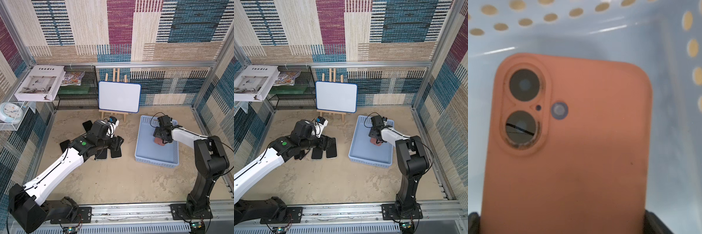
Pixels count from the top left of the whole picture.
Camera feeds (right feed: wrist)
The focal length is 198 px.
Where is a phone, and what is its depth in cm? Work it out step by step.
Position in the image: (566, 167)
Edges: (485, 170), (646, 183)
Apparent size = sqrt((646 - 485)**2 + (183 - 170)**2) = 162 px
Real size ~ 6.4 cm
Distance = focal length * real size / apparent size = 198 * 6.4 / 162 = 7.8 cm
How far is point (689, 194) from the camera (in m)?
0.125
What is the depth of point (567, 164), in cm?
7.8
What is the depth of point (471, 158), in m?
0.135
